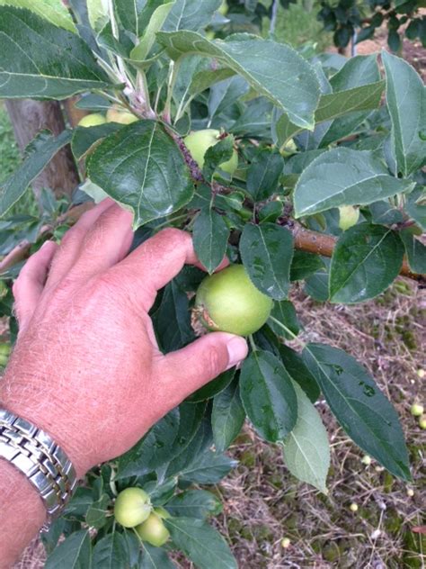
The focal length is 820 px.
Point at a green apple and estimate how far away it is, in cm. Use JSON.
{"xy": [232, 302], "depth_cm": 53.9}
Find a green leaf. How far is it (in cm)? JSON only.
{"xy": [258, 69], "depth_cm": 41.1}
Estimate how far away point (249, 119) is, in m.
0.666
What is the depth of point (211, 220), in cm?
51.2
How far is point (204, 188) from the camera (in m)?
0.520
